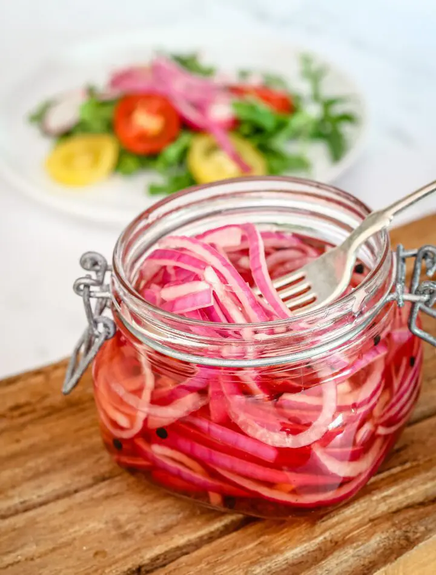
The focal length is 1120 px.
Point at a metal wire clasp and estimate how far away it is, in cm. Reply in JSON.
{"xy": [92, 315], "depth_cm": 32.6}
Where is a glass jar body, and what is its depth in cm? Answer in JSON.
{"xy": [263, 403], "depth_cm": 30.6}
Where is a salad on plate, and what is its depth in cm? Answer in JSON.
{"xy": [192, 124], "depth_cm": 53.4}
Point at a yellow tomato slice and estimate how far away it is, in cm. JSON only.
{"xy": [219, 160], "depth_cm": 50.7}
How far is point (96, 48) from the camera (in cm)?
60.6
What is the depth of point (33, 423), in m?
0.348
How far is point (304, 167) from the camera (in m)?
0.502
